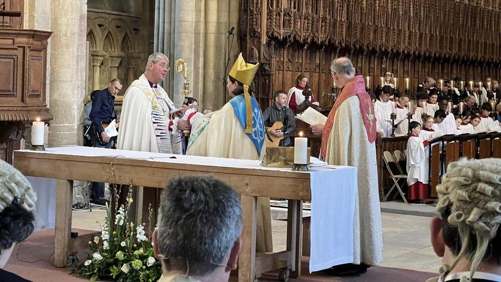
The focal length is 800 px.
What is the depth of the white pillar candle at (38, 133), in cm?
673.8
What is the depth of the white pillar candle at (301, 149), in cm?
560.5
